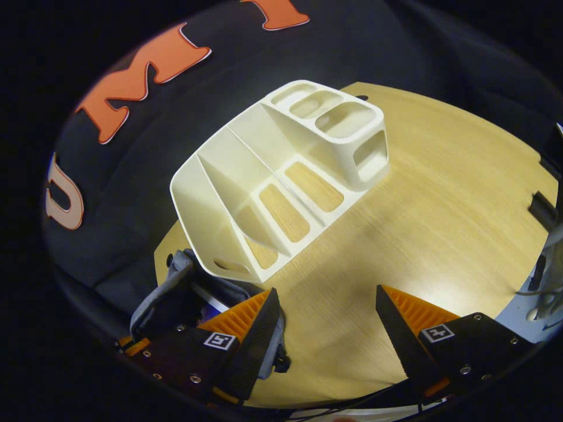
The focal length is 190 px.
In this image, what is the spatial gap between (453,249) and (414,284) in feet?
0.286

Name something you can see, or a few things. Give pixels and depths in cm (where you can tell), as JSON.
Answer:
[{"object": "schoolbag", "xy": [177, 292]}, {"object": "bookshelf", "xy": [271, 181], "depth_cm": 43.7}]

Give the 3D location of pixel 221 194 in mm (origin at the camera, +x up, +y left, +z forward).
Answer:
(33, 106, 321)

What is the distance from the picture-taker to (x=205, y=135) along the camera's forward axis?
0.467 m

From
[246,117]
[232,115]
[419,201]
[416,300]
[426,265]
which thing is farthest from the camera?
[232,115]

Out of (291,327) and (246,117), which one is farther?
(246,117)

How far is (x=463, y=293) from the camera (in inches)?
5.75

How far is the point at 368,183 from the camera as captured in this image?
287mm

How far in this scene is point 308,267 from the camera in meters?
0.299

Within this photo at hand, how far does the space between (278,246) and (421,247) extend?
0.243 metres

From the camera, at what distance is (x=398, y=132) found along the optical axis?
0.327 metres

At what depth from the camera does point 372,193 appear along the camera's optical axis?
297 mm

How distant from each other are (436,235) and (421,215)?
0.044 meters

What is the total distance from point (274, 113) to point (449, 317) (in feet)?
1.240

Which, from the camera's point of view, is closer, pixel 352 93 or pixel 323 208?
pixel 323 208

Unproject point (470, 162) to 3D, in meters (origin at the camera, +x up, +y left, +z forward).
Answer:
(0.116, -0.355, 0.212)

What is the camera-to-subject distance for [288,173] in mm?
422

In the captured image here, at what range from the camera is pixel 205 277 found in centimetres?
37.7
